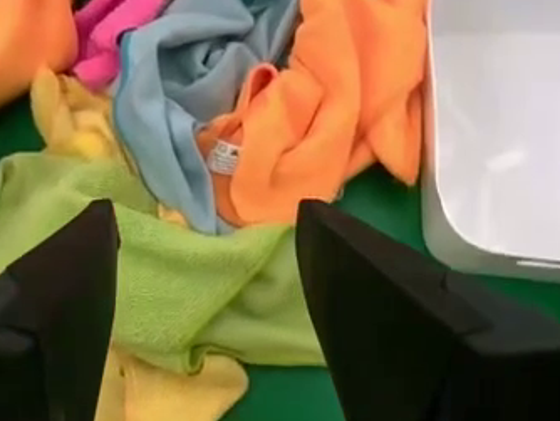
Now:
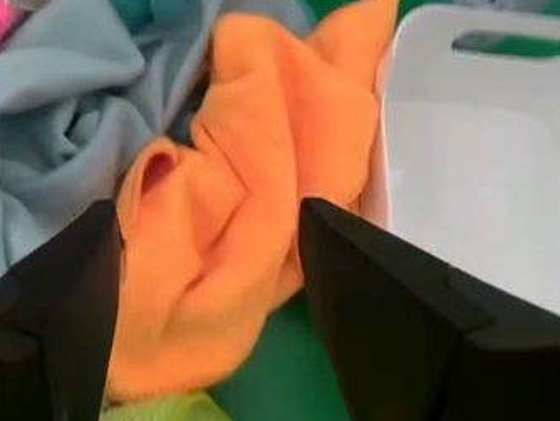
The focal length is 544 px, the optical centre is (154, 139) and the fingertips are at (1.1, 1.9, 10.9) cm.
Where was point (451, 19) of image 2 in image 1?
out of view
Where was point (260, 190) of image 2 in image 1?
[336, 89]
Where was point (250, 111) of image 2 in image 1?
[325, 38]
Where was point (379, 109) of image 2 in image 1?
[427, 30]
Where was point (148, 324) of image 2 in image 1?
[258, 175]
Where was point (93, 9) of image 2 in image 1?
out of view
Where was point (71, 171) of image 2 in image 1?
[204, 83]
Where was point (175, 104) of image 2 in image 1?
[276, 45]
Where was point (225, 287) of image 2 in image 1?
[312, 150]
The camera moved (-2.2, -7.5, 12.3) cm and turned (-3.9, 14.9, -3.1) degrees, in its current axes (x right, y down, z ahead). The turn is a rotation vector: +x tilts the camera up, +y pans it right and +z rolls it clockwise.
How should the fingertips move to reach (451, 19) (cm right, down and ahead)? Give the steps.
Same point in image 1: out of view, so can't triangulate
Depth ≈ 25.9 cm
Right of the camera ≈ 14.3 cm
Down from the camera ≈ -5.8 cm
From the fingertips = (right, down, depth) - fingertips = (14.3, -5.8, 25.9) - (1.1, 1.9, 10.9) = (13.2, -7.7, 15.0) cm
Would the fingertips close on that exact spot? no
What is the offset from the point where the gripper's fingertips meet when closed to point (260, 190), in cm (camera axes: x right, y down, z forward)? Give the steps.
Same point in image 1: (336, 89)
Lens distortion: small
With the camera's turn undone = (336, 89) rotated by (3.9, -14.9, 3.1) degrees = (192, 60)
Shift in y = 60 - 190 = -130 px
Pixels from centre = 60 - 139 = -79 px
Depth = (focal length · move down - pixels from centre · move ahead) / shift = (544 · (-7.5) - (-79) · 12.3) / (-130) = (-4080 - (-971.7)) / (-130) = -3108.3 / (-130) = 23.9 cm
Right of the camera = (x - centre x) · depth / focal length = (260 - 154) · 23.9 / 544 = 4.7 cm
Down from the camera = (y - centre y) · depth / focal length = (190 - 139) · 23.9 / 544 = 2.2 cm
From the fingertips = (right, down, depth) - fingertips = (4.7, 2.2, 23.9) - (1.1, 1.9, 10.9) = (3.6, 0.3, 13.0) cm
Would the fingertips close on that exact spot? no
